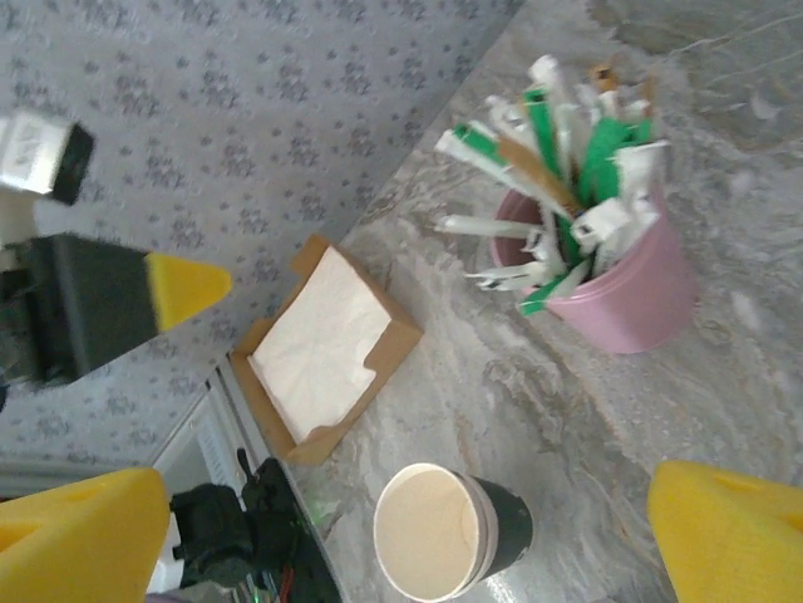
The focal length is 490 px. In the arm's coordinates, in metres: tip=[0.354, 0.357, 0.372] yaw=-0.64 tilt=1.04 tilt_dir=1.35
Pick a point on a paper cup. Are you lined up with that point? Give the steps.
Paper cup: at (449, 528)
Where the gripper would land, going straight down: (689, 527)
Offset right in the image ~ -0.178 m
Offset up in the image ~ 0.006 m
Image right, in the arm's axes = (cos(yaw), sin(yaw)) = (cos(-0.64), sin(-0.64)) = (0.802, -0.597)
Image up, in the arm's axes = (-sin(yaw), cos(yaw)) = (0.597, 0.802)
Move = offset right * image right + offset up * image up = -0.178 * (0.802, -0.597) + 0.006 * (0.597, 0.802) = (-0.139, 0.111) m
New position = tip + move = (0.354, 0.357) + (-0.139, 0.111) = (0.215, 0.468) m
Length of the move = sqrt((-0.139)**2 + 0.111**2) = 0.178 m
Lined up (within 0.02 m)? 0.178 >= 0.02, so no
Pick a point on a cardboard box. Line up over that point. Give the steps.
Cardboard box: at (399, 338)
Where the gripper would land, going straight down: (689, 527)
Offset right in the image ~ -0.229 m
Offset up in the image ~ 0.196 m
Image right, in the arm's axes = (cos(yaw), sin(yaw)) = (cos(-0.64), sin(-0.64)) = (0.802, -0.597)
Image up, in the arm's axes = (-sin(yaw), cos(yaw)) = (0.597, 0.802)
Move = offset right * image right + offset up * image up = -0.229 * (0.802, -0.597) + 0.196 * (0.597, 0.802) = (-0.067, 0.294) m
New position = tip + move = (0.354, 0.357) + (-0.067, 0.294) = (0.287, 0.651) m
Length of the move = sqrt((-0.067)**2 + 0.294**2) = 0.302 m
Lined up already (within 0.02 m)? 0.302 >= 0.02, so no
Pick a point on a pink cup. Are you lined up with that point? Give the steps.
Pink cup: at (634, 307)
Where the gripper would land, going straight down: (689, 527)
Offset right in the image ~ 0.013 m (as if seen from straight overhead; perspective puts the point's pixel left of the landing spot)
Offset up in the image ~ 0.135 m
Image right, in the arm's axes = (cos(yaw), sin(yaw)) = (cos(-0.64), sin(-0.64)) = (0.802, -0.597)
Image up, in the arm's axes = (-sin(yaw), cos(yaw)) = (0.597, 0.802)
Move = offset right * image right + offset up * image up = 0.013 * (0.802, -0.597) + 0.135 * (0.597, 0.802) = (0.091, 0.101) m
New position = tip + move = (0.354, 0.357) + (0.091, 0.101) = (0.445, 0.458) m
Length of the move = sqrt(0.091**2 + 0.101**2) = 0.136 m
Lined up (within 0.02 m)? 0.136 >= 0.02, so no
